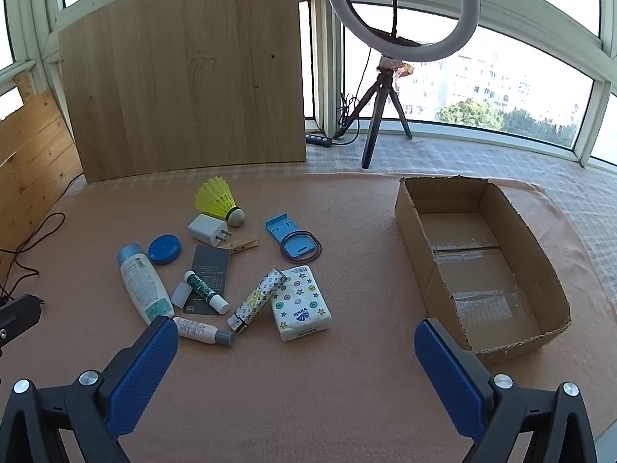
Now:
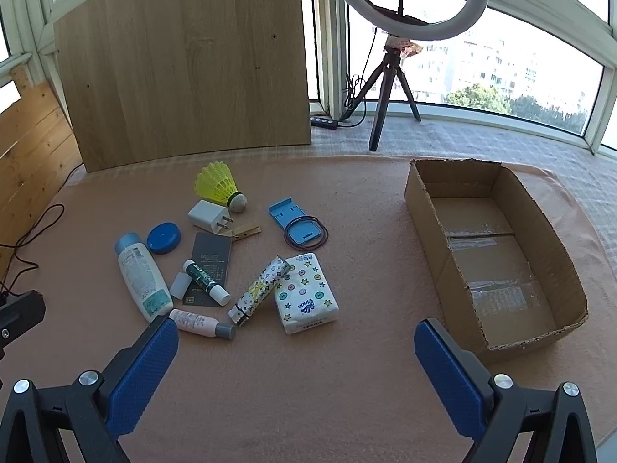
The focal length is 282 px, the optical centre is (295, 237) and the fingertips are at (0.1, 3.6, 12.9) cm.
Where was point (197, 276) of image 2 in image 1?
[197, 286]
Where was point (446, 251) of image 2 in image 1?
[432, 264]
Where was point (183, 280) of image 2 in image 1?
[183, 289]
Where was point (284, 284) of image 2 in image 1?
[280, 294]
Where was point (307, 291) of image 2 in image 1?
[302, 301]
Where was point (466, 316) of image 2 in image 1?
[453, 323]
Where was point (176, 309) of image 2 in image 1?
[177, 317]
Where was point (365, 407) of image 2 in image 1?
[357, 410]
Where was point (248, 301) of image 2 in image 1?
[247, 310]
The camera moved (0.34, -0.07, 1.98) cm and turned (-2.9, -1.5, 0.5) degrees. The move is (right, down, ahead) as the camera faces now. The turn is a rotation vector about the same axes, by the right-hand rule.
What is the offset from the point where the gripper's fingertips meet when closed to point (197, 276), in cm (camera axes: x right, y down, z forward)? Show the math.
Same point in image 1: (197, 286)
Lens distortion: small
Corrected for the turn = (197, 286) rotated by (2.9, 1.5, -0.5) degrees = (206, 272)
Parallax in x = 206 − 197 = 9 px, too small to triangulate
Depth by eye ≈ 30.0 cm
Right of the camera ≈ -11.0 cm
Down from the camera ≈ 4.4 cm
From the fingertips = (right, down, depth) − fingertips = (-11.0, 4.4, 30.0) − (0.1, 3.6, 12.9) = (-11.1, 0.8, 17.1) cm
Would the fingertips close on that exact spot? no
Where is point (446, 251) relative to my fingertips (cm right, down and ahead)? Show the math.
Same point in image 1: (432, 264)
Lens distortion: too large to triangulate
Depth by eye ≈ 24.6 cm
Right of the camera ≈ 14.7 cm
Down from the camera ≈ 1.4 cm
From the fingertips = (right, down, depth) − fingertips = (14.7, 1.4, 24.6) − (0.1, 3.6, 12.9) = (14.6, -2.2, 11.7) cm
Would the fingertips close on that exact spot? no
